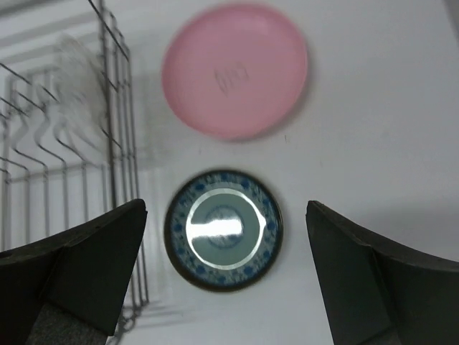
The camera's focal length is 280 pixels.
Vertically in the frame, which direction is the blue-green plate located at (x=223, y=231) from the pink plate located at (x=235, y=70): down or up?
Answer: down
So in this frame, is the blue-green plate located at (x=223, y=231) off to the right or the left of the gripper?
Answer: left
